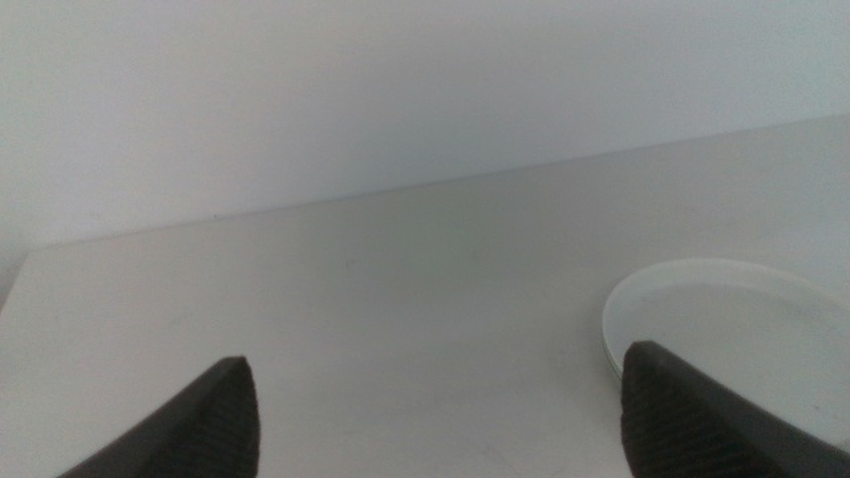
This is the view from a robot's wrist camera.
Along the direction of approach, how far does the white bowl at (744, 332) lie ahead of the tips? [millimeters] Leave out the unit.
310
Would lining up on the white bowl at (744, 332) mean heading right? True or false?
True.
